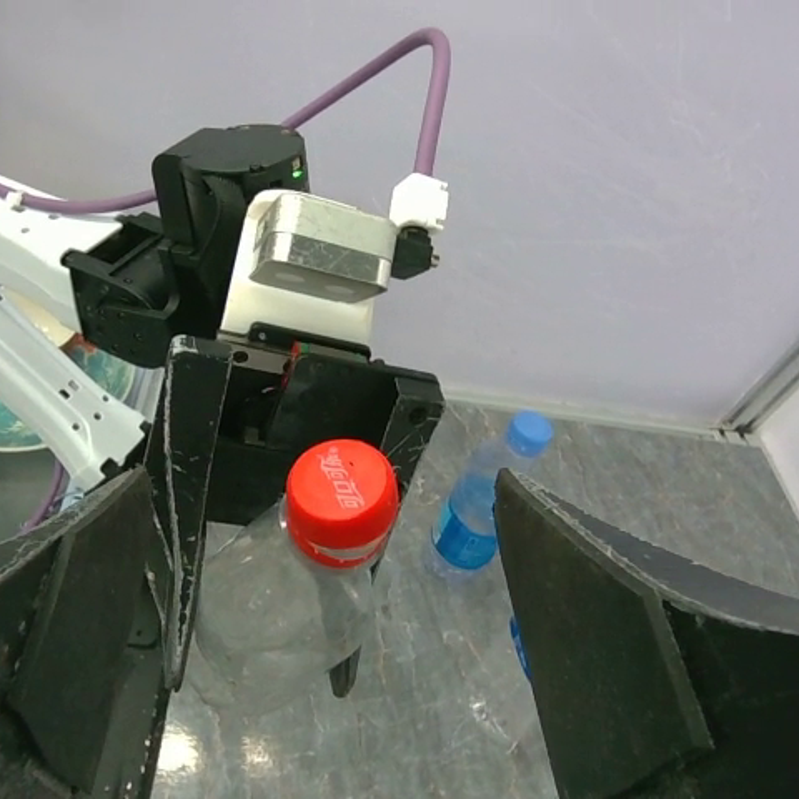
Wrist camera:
Prompt: What's the minimum gripper opening that fits around the blue cap at <528, 433>? Measure in inches.
Response: 1.2

Prompt: Could you tell me the width of the red cap at <340, 483>? Measure in inches.
Response: 1.2

Prompt: Identify whichever of the bottle at <285, 603> and the red cap at <340, 483> lies farther from the camera.
Response: bottle

Prompt: From this vantage point, how far off is the blue cap at <528, 433>? Measure in inches.
Response: 19.6

Prompt: Quick check: how far is the bottle at <285, 603> from the red cap at <340, 483>? Measure in inches.
Response: 2.1

